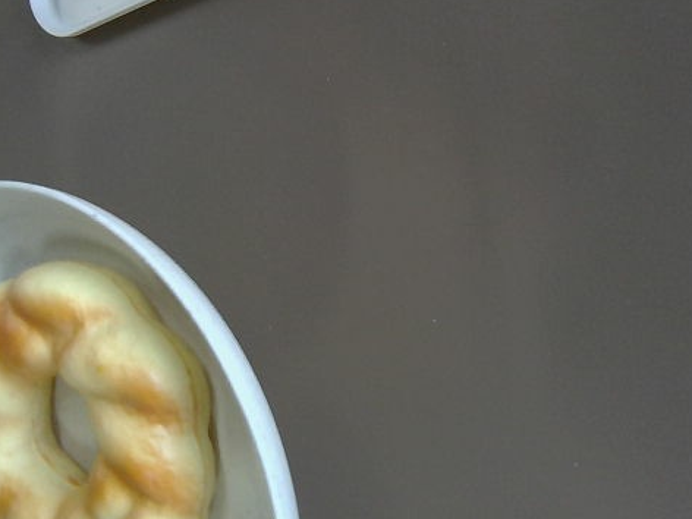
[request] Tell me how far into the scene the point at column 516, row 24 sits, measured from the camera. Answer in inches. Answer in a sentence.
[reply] The camera sees the point at column 516, row 24 at a depth of 12.8 in.
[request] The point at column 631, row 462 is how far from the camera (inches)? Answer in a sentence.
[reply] In this image, the depth of the point at column 631, row 462 is roughly 13.0 in.
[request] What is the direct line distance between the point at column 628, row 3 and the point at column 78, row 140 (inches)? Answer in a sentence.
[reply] The point at column 78, row 140 lies at a distance from the point at column 628, row 3 of about 14.0 in.
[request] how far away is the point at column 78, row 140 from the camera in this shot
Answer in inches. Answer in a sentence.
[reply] From the viewpoint of this photo, the point at column 78, row 140 is 18.4 in away.
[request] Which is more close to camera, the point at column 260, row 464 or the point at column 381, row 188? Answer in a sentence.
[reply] The point at column 260, row 464 and the point at column 381, row 188 differ in depth, and the closer of them is the point at column 260, row 464.
